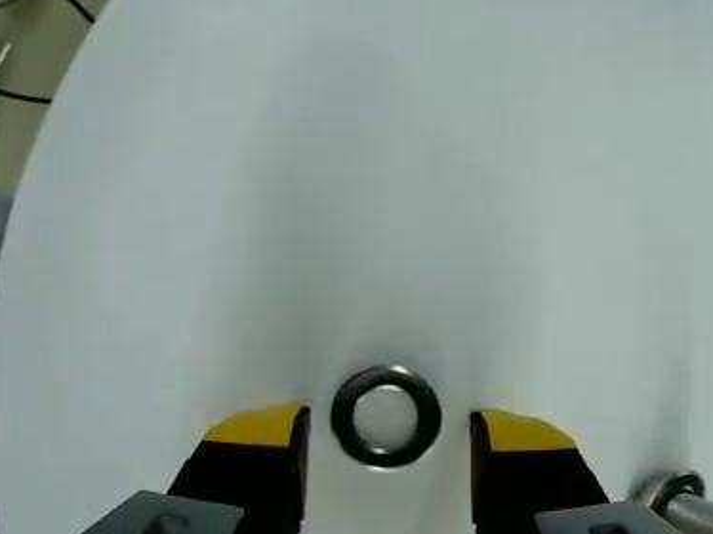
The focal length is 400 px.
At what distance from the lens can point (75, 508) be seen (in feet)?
0.399

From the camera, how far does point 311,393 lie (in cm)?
12.9

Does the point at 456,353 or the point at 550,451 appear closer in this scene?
the point at 550,451

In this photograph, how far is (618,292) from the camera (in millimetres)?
129

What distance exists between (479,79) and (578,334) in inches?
4.26

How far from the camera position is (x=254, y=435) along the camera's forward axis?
86 millimetres

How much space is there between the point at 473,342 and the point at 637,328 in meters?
0.067

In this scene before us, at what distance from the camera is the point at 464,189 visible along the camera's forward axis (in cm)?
14.0

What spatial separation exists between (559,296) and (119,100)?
208mm

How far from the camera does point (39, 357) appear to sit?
13.5 cm

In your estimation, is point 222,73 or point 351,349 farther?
point 222,73

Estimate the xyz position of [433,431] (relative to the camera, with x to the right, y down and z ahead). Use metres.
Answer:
(0.025, 0.054, 0.123)

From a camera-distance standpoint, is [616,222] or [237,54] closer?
[616,222]

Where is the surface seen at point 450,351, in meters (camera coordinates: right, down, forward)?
(0.031, 0.028, 0.129)

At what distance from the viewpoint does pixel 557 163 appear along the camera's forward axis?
0.140m

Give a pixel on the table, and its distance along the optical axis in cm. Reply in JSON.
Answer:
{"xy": [509, 117], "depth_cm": 14.5}

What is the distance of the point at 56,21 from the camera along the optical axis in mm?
1112

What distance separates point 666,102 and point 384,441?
7.84 inches
